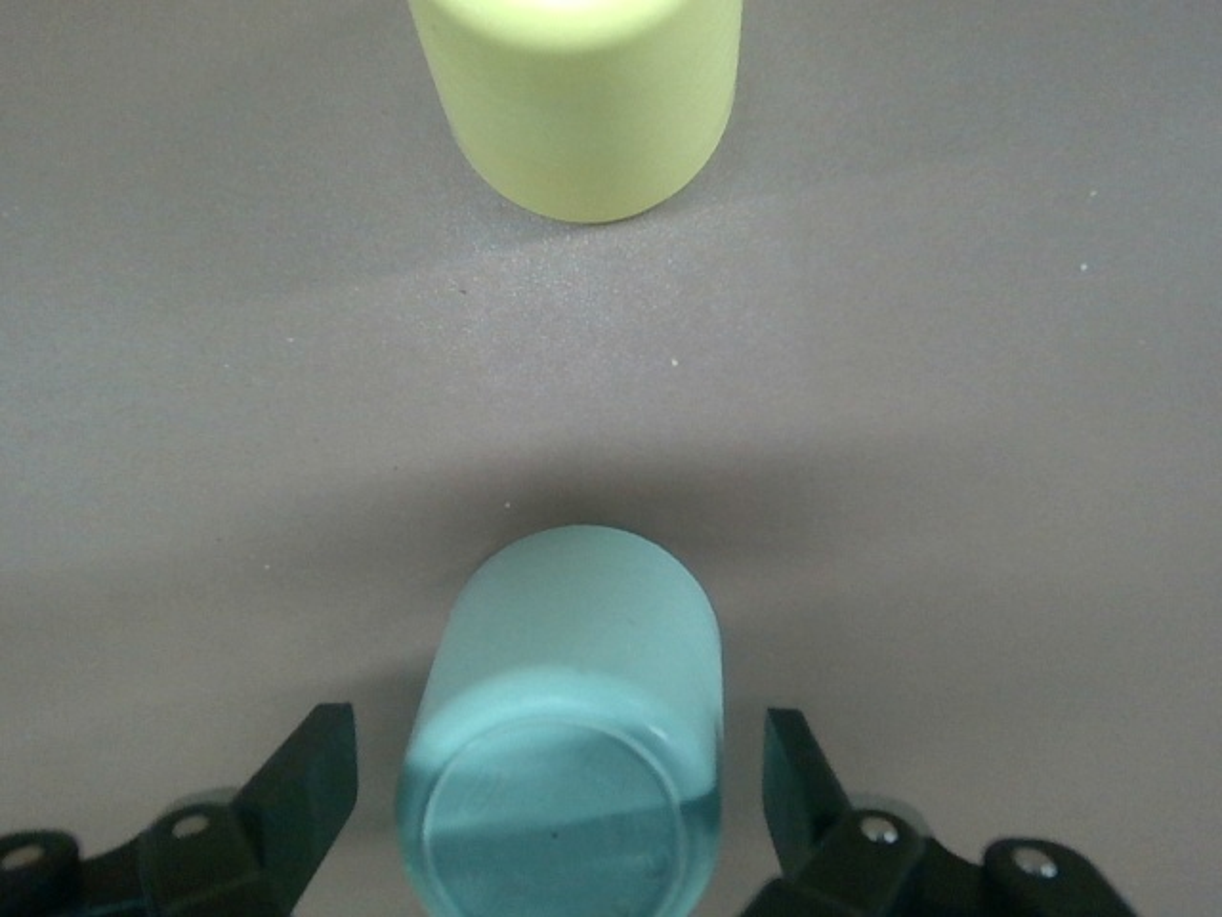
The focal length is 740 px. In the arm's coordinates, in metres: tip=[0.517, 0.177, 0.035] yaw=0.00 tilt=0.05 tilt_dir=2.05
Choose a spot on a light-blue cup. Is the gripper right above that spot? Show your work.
Light-blue cup: pixel (562, 782)
Where the gripper would land: (567, 730)
Offset right in the image ≈ 0.003 m
Offset up in the image ≈ 0.011 m (measured in the arm's xy plane; from this camera angle, the point appears below the landing spot)
Image right, in the arm's axes = (cos(yaw), sin(yaw)) = (cos(0.00), sin(0.00)) = (1.000, 0.000)
Image up, in the arm's axes = (-sin(yaw), cos(yaw)) = (0.000, 1.000)
Move = offset right × image right + offset up × image up = 0.003 × (1.000, 0.000) + 0.011 × (0.000, 1.000) = (0.003, 0.011) m
New position = tip + move = (0.517, 0.177) + (0.003, 0.011) = (0.520, 0.188) m
Length of the move = √(0.003² + 0.011²) = 0.011 m
Lined up (within 0.02 m)? 0.011 < 0.02, so yes
